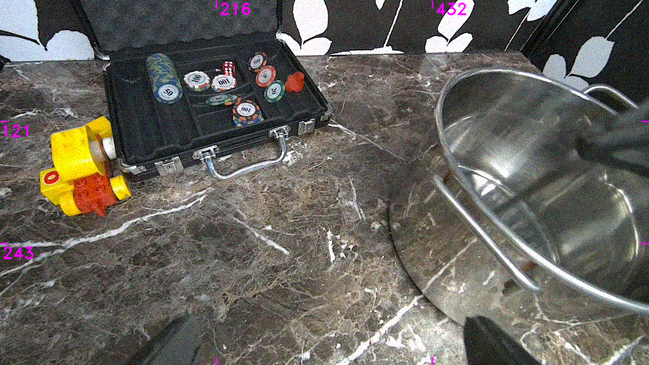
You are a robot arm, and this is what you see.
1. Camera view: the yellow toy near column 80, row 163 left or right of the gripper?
left
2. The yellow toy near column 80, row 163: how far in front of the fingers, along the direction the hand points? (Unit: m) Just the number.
0.199
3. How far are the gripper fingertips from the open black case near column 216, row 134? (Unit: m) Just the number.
0.322
